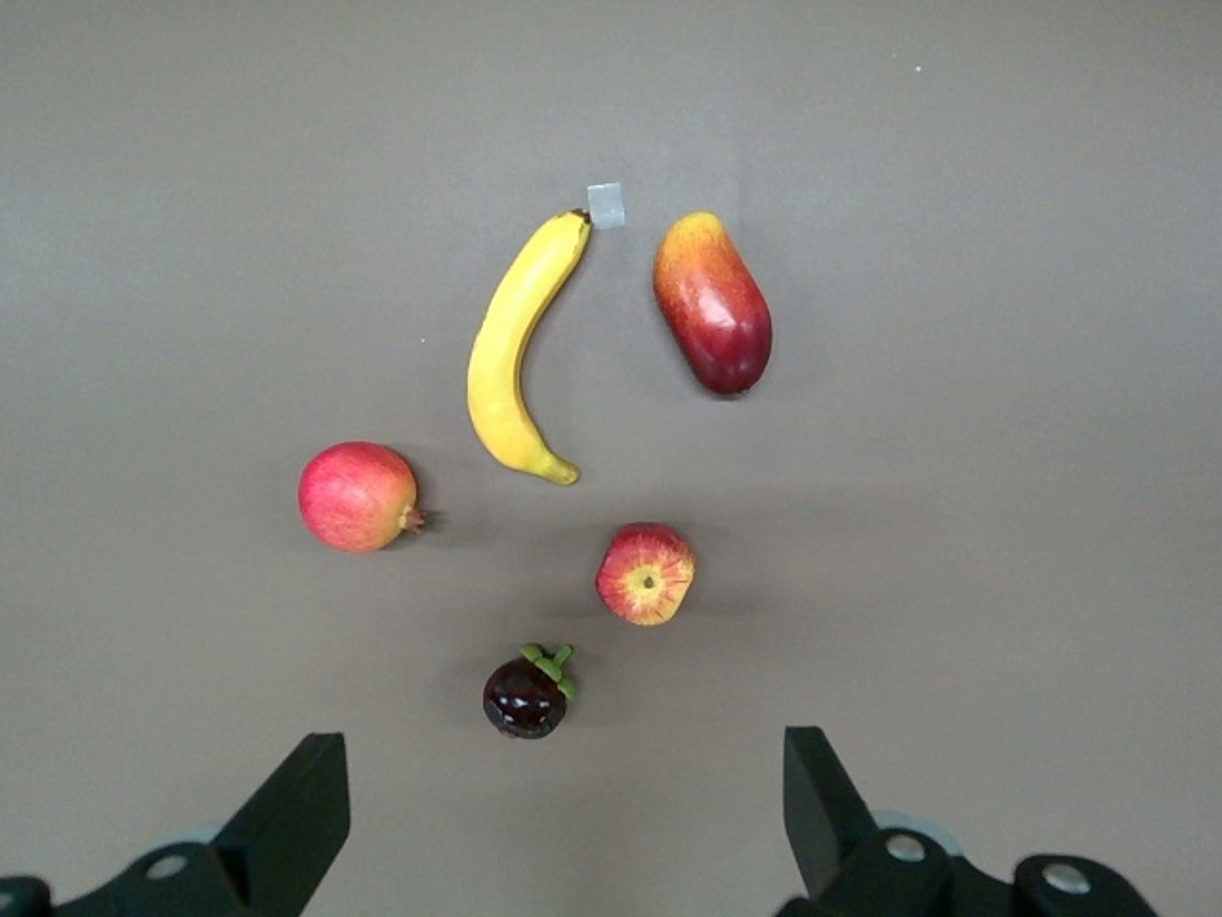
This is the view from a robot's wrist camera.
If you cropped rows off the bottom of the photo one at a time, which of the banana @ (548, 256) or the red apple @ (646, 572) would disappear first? the red apple
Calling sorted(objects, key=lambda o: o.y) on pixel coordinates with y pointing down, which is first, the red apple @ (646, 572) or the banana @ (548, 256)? the banana
